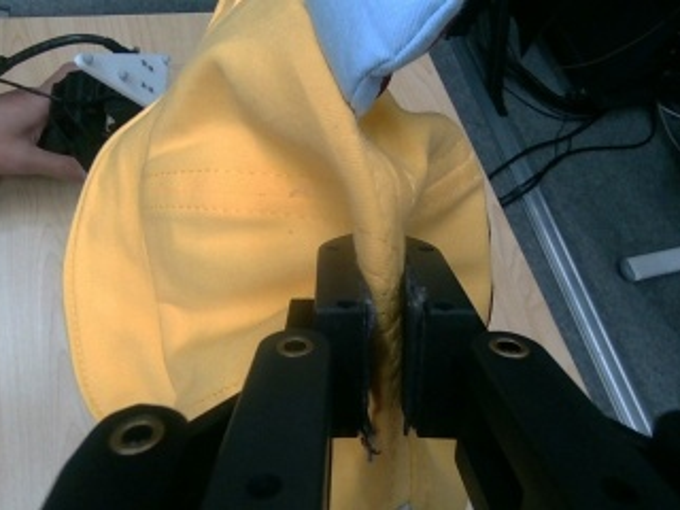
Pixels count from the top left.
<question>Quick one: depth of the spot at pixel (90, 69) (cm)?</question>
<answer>30.1 cm</answer>
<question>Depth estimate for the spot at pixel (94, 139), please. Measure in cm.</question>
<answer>36.0 cm</answer>
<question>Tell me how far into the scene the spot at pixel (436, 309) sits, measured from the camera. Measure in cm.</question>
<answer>7.9 cm</answer>
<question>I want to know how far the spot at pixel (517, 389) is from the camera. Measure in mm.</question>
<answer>62 mm</answer>
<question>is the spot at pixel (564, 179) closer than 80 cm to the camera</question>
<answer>No</answer>
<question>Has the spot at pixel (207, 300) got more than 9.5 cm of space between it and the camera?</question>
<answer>Yes</answer>
